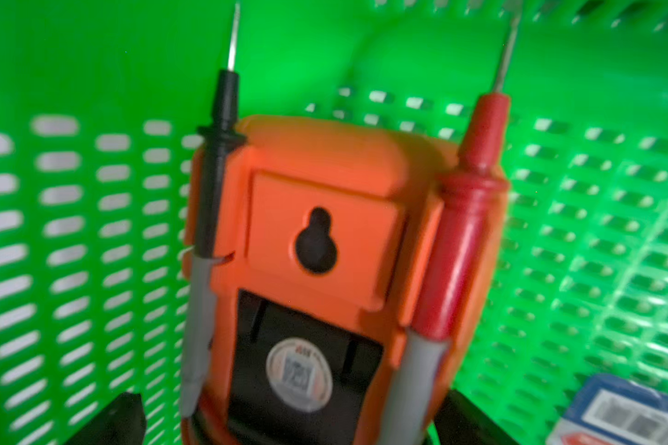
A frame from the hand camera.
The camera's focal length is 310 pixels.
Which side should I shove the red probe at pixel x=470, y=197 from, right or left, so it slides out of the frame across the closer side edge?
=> Left
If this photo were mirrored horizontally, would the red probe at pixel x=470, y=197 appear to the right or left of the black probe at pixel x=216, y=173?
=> Left
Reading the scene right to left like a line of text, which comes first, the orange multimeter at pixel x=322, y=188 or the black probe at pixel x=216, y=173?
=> The orange multimeter
